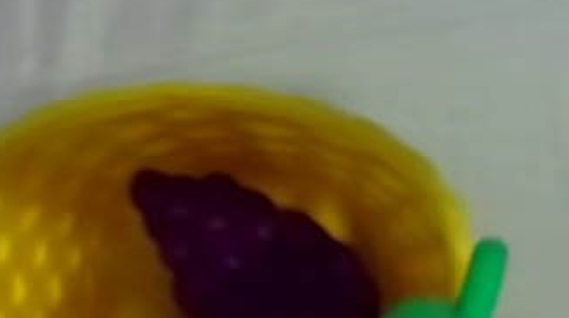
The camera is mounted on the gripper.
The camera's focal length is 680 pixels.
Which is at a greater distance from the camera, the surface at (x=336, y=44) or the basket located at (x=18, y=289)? The surface at (x=336, y=44).
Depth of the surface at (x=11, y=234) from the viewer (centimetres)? 26.2 centimetres.
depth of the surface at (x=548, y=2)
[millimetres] 309 millimetres.
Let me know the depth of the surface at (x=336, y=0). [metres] 0.327 metres.
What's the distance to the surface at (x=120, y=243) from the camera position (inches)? 12.2 inches.
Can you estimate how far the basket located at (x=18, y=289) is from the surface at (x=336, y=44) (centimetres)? 18.4 centimetres.
